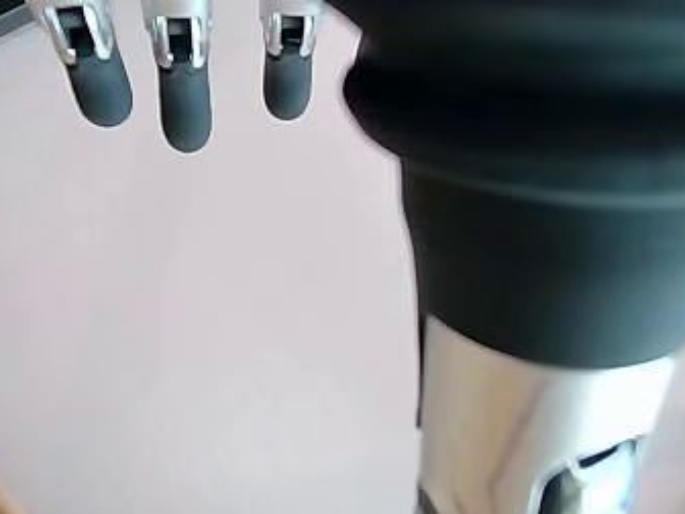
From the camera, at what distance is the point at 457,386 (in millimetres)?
69

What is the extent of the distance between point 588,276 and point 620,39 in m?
0.02

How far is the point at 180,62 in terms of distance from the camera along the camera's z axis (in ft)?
0.50

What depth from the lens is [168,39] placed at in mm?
147

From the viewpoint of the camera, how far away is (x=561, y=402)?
6.4 cm

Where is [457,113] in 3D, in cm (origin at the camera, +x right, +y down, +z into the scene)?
(1.0, -1.3, 5.5)

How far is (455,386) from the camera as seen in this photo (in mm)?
69

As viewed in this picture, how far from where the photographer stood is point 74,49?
0.13 metres

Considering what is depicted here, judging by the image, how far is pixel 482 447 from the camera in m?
0.07

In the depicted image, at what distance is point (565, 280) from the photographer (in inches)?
2.34

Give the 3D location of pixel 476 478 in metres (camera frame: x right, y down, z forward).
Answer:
(0.015, 0.025, 0.073)

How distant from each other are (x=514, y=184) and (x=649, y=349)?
2.2 cm

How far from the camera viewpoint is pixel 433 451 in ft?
0.25

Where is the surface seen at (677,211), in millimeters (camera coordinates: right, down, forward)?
(29, -4, 57)
